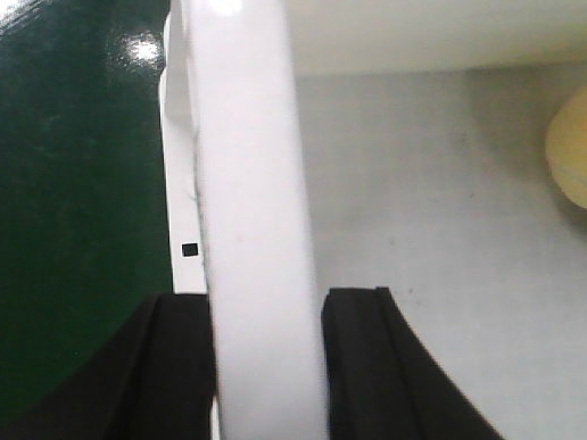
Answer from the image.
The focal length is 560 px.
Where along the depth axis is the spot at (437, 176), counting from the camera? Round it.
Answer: Somewhere near 32 centimeters.
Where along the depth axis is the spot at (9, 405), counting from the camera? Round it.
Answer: The depth is 30 centimeters.
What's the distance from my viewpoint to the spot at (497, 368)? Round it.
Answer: It's 31 centimeters away.
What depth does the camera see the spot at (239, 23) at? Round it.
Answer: Looks like 9 centimeters.
